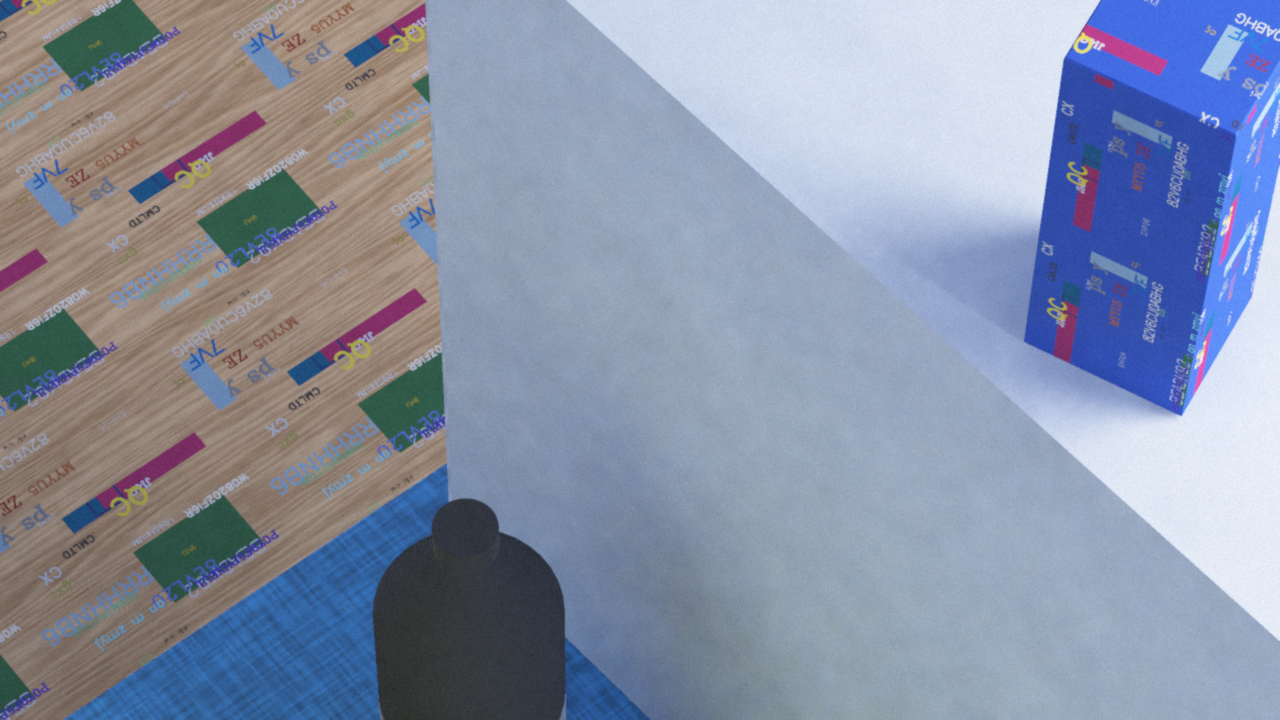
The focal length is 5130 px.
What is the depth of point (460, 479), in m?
2.581
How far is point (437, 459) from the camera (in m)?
3.513
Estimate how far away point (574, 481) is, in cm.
245.6
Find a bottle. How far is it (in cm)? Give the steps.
Location: (469, 625)
Edge pixels: (373, 609), (564, 609)
Size in pixels = 564 - 373 = 191 px
Actual size: about 8.7 cm
Distance from the camera = focal length * actual size / size in pixels = 5130 * 8.7 / 191 = 233.7 cm
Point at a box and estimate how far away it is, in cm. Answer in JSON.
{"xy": [1157, 190], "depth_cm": 190.1}
